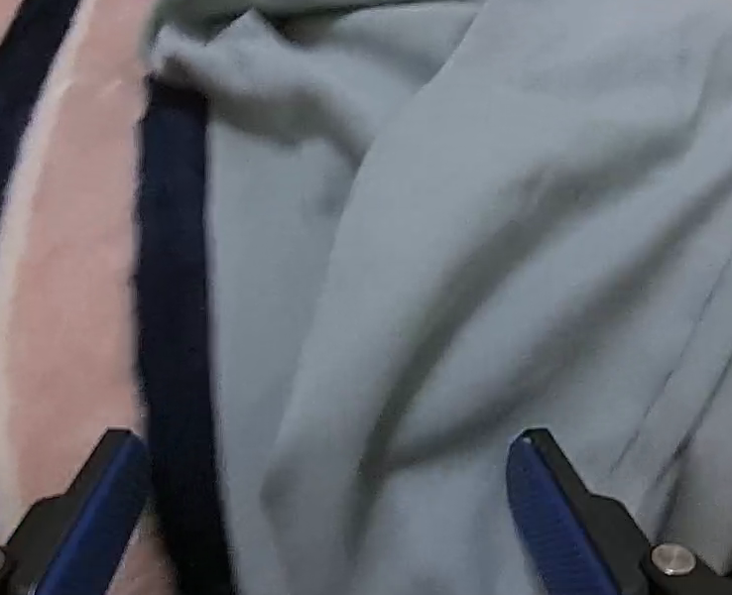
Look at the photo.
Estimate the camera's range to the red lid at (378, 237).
I don't see the red lid anywhere in the frame.
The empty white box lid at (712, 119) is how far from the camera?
I can't answer that: there isn't an empty white box lid in the photo.
is there a light blue garment here
(Y/N)
Y
Any striped blanket in view? (Y/N)
Y
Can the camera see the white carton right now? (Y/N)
N
